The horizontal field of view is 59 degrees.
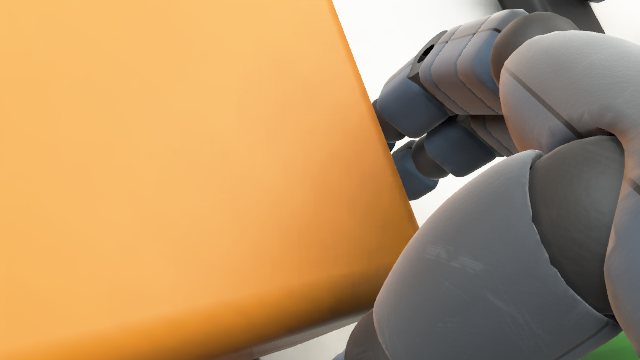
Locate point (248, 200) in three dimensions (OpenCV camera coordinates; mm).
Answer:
(-12, 4, 96)

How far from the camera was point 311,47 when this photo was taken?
0.402 feet

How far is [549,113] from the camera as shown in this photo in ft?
0.273

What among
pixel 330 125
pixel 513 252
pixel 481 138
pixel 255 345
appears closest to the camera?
pixel 513 252

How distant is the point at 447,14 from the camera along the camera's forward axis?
0.355m

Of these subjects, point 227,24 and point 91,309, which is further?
point 227,24

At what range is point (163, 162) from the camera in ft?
0.296

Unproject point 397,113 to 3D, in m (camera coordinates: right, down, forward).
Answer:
(0.022, -0.019, 0.160)

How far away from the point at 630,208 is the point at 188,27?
0.261ft

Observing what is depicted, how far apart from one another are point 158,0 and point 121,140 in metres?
0.031

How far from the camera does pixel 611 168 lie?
67mm

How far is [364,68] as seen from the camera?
0.933 feet

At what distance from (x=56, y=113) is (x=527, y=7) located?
1.188 ft

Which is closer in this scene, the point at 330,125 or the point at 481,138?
the point at 330,125

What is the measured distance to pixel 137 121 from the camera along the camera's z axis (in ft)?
0.298

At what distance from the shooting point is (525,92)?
9.1cm

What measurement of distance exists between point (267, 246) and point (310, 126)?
2.9 centimetres

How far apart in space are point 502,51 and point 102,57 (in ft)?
0.243

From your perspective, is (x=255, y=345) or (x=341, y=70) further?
(x=341, y=70)

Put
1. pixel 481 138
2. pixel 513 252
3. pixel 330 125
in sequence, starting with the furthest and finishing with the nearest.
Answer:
pixel 481 138
pixel 330 125
pixel 513 252

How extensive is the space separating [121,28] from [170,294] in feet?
0.153

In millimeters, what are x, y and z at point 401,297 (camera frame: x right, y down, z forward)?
(12, 17, 82)

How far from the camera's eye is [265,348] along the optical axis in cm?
10.9
